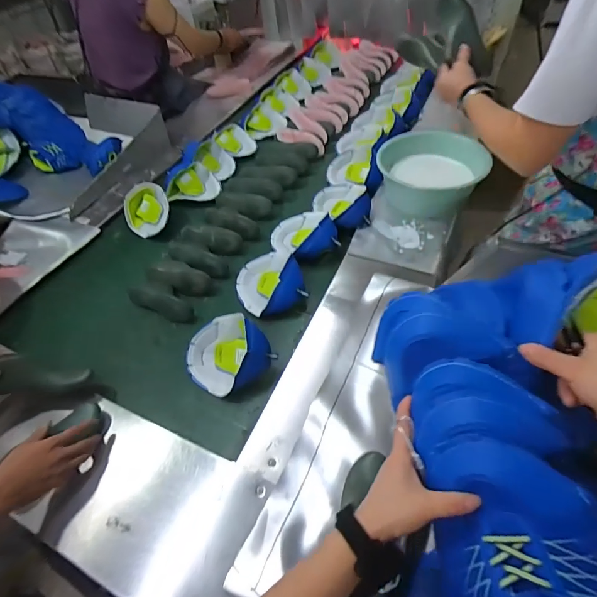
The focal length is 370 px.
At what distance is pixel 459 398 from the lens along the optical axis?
1.266ft

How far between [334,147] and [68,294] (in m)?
1.02

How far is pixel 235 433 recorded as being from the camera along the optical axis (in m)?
0.74

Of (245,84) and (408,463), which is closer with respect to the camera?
(408,463)

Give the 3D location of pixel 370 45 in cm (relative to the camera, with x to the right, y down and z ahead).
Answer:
(36.3, -127.6, 185.2)

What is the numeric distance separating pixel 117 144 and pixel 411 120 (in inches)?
43.96

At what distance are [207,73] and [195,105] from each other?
0.29 meters

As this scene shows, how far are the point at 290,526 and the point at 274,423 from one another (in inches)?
7.21

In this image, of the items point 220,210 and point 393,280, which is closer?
point 393,280

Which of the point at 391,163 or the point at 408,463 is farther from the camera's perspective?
the point at 391,163

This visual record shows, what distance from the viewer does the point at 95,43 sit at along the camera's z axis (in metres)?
1.32

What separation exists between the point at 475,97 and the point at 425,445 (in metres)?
0.70

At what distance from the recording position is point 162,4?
1.32 m

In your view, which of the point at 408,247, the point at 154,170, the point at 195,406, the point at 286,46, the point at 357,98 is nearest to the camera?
the point at 195,406

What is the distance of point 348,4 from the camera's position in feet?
5.91

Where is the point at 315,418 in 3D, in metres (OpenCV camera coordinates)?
(0.033, 0.236, 0.723)

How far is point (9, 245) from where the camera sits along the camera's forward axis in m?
1.07

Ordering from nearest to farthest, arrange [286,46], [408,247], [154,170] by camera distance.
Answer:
[408,247], [154,170], [286,46]

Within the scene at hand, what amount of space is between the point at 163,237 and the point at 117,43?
29.21 inches

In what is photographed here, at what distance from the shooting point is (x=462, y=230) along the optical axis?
110.8 cm

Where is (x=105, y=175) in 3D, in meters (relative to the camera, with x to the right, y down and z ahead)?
(-0.638, -0.406, 1.212)

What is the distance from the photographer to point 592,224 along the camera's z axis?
2.320 ft

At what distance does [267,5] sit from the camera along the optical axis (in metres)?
1.93
